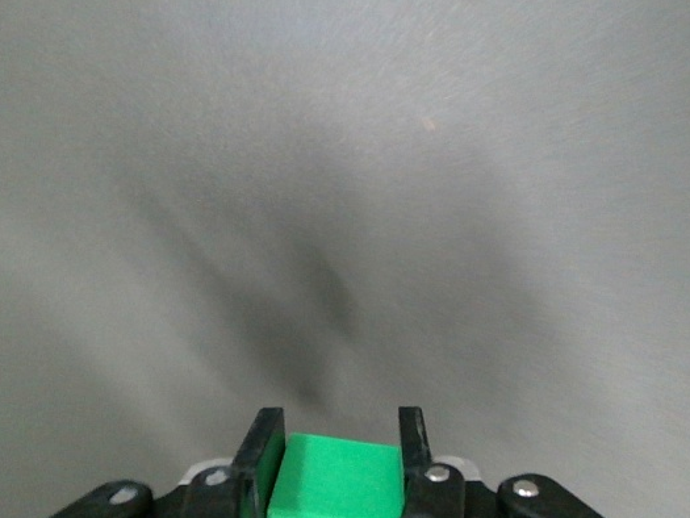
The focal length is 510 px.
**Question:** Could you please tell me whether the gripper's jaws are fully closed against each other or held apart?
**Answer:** Held apart, partly open

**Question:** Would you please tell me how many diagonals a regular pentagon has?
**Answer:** Five diagonals

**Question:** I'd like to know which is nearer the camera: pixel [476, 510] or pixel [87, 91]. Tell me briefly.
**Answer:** It looks like pixel [476, 510] is nearer.

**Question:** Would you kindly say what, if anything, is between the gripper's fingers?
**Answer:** A bright green block is between the gripper's fingers.

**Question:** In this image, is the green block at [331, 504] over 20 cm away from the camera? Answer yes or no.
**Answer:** no

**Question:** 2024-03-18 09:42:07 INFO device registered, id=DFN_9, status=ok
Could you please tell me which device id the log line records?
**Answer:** The log line records the device id DFN_9.

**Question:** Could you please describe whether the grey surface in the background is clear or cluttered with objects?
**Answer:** The grey surface is clear, with only soft shadows and a faint small mark on it.

